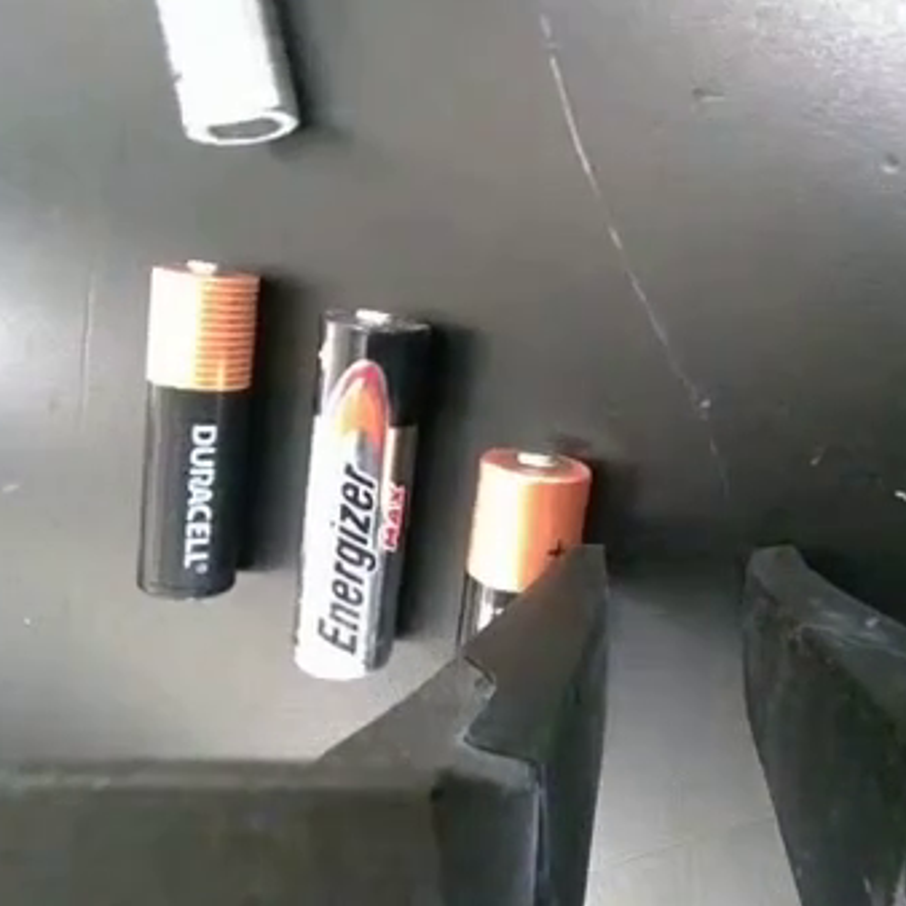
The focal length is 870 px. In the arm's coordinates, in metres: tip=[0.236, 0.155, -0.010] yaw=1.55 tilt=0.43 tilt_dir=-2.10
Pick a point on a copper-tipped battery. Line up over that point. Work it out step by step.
Copper-tipped battery: pixel (518, 534)
Going straight down, the gripper lands at: (671, 580)
Error right in the image ≈ -0.016 m
Error up in the image ≈ 0.007 m
Image right, in the arm's axes = (cos(yaw), sin(yaw)) = (cos(1.55), sin(1.55)) = (0.021, 1.000)
Image up, in the arm's axes = (-sin(yaw), cos(yaw)) = (-1.000, 0.021)
Move = error right · image right + error up · image up = -0.016 · (0.021, 1.000) + 0.007 · (-1.000, 0.021) = (-0.007, -0.016) m
Goal = tip + move = (0.236, 0.155) + (-0.007, -0.016) = (0.229, 0.139) m
Distance to move = √((-0.007)² + (-0.016)²) = 0.017 m
Lined up before moving (within 0.02 m)? 0.017 < 0.02, so yes
